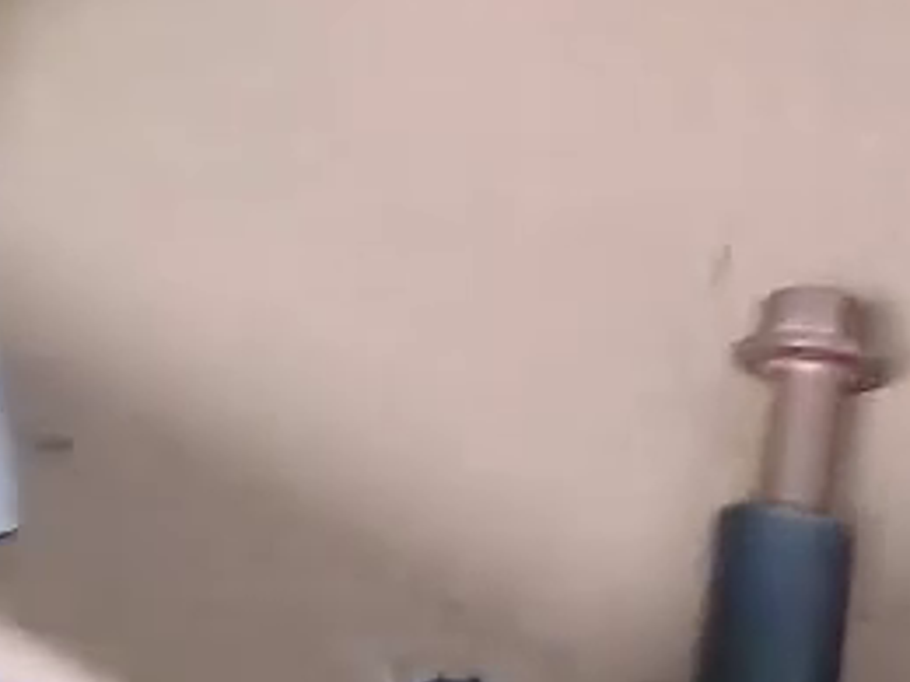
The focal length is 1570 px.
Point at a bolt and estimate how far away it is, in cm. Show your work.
Pixel: (813, 344)
Opposite edges: (757, 483), (843, 295)
Apparent size = sqrt((843 - 757)**2 + (483 - 295)**2) = 207 px
Real size ~ 2.8 cm
Depth = focal length * real size / apparent size = 1570 * 2.8 / 207 = 21.2 cm
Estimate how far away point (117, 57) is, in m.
0.214
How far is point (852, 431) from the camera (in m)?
0.217
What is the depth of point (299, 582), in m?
0.203
